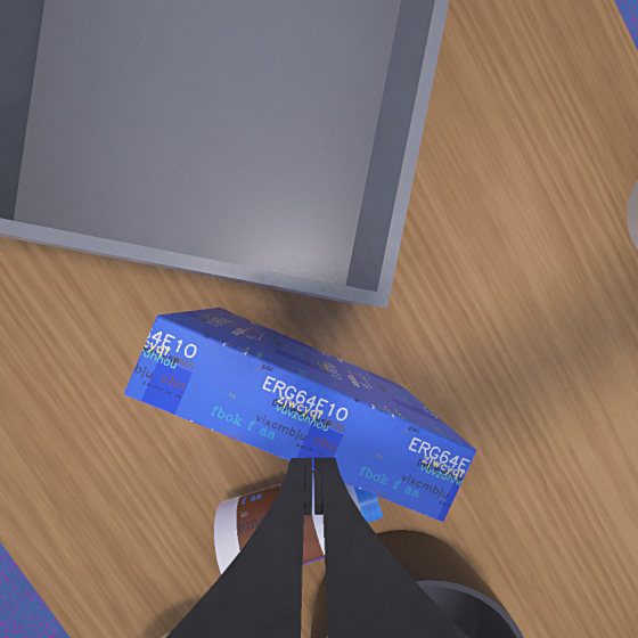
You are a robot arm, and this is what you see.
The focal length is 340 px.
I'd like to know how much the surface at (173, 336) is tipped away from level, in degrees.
0
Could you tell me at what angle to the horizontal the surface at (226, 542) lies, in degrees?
33
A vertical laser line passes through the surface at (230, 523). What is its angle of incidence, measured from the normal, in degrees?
55
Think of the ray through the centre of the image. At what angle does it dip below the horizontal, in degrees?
85
